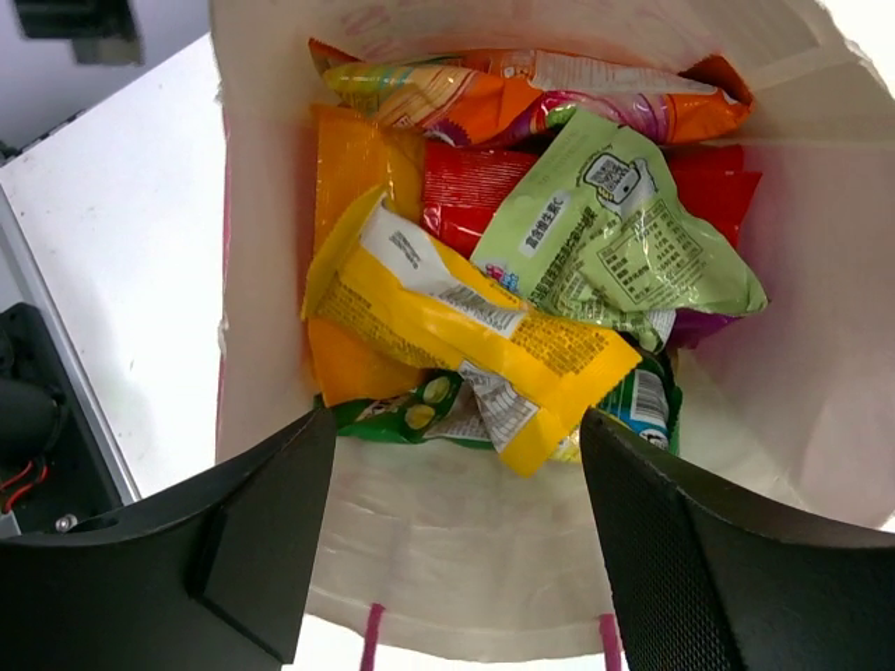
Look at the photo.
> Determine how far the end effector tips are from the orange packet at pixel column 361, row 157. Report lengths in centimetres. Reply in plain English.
The separation between the fingertips and the orange packet at pixel column 361, row 157 measures 10.8 cm.
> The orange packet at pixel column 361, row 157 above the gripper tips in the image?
Yes.
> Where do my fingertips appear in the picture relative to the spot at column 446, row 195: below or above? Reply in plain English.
The fingertips appear below the spot at column 446, row 195 in the picture.
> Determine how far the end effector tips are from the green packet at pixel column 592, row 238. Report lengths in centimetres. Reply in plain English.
The separation between the fingertips and the green packet at pixel column 592, row 238 measures 8.1 cm.
